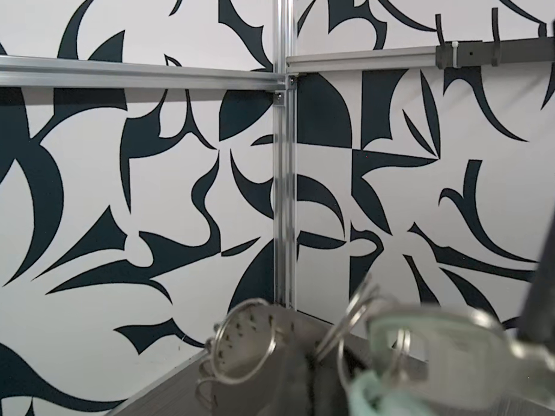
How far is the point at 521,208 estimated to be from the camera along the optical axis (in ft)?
1.88

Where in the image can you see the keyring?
[248, 340]

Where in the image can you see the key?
(467, 367)

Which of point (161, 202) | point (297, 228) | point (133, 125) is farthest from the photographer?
point (297, 228)

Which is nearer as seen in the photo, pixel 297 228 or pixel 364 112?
pixel 364 112

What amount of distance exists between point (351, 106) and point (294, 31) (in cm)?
18.8

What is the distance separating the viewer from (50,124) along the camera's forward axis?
0.49 metres

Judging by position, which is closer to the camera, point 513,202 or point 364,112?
point 513,202

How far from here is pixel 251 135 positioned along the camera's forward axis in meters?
0.75

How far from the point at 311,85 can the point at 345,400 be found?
2.378ft

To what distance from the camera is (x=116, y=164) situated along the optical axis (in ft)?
1.85

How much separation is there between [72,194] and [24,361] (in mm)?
181

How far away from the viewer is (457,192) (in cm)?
62.5

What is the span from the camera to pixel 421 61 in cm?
59.1

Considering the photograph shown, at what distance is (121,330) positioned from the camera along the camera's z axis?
61.4cm

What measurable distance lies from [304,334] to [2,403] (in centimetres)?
54.3

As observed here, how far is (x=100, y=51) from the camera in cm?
51.2

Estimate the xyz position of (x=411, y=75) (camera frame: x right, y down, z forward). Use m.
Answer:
(0.225, -0.206, 0.630)

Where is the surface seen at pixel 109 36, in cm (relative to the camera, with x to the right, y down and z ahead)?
(-21.8, -21.2, 51.7)
